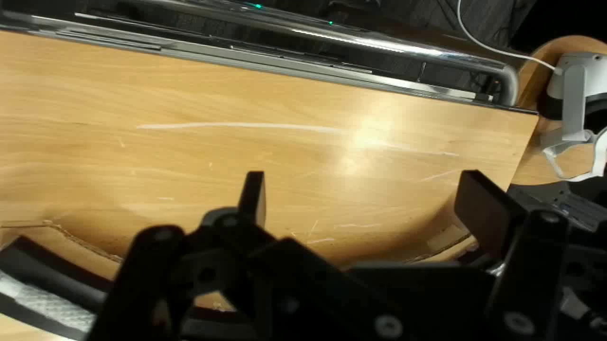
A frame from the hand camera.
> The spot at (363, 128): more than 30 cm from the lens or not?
yes
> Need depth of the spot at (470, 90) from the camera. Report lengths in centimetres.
48.7
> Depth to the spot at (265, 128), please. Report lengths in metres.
0.392
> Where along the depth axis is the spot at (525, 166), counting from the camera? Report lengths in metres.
0.585
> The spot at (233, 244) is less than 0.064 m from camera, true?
no
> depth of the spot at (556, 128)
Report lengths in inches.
21.6
